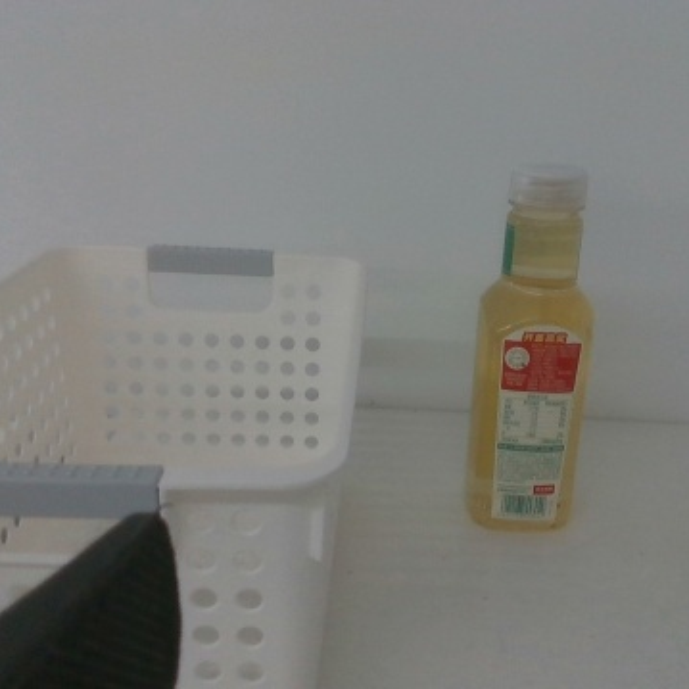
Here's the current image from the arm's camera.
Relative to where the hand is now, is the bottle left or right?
Right.
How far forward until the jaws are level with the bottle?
About 12 inches.
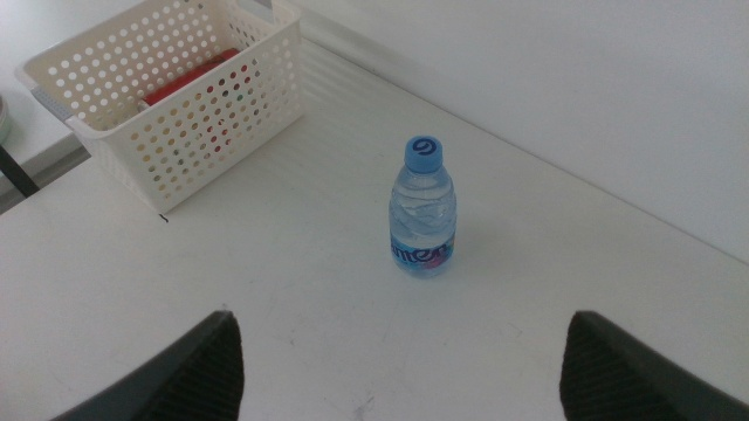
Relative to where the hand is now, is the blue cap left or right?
Right.
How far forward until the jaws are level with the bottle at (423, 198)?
About 13 inches.
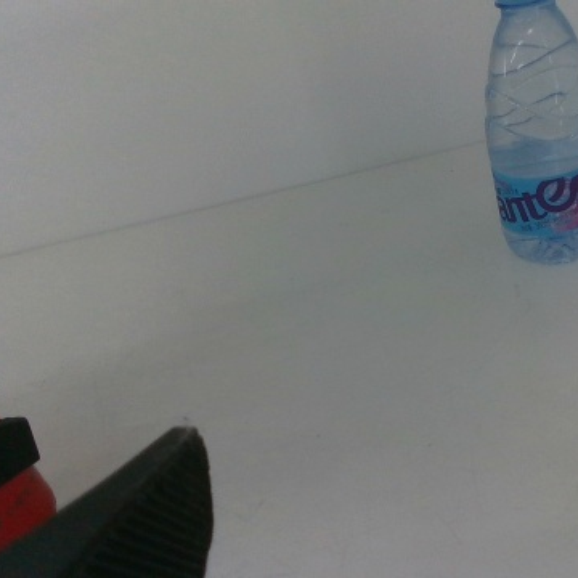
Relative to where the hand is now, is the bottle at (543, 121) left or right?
Right.
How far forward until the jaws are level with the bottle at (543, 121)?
About 12 inches.
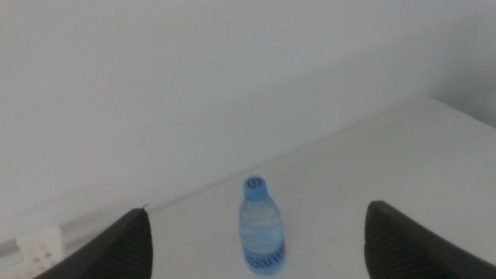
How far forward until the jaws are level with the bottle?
About 12 inches.
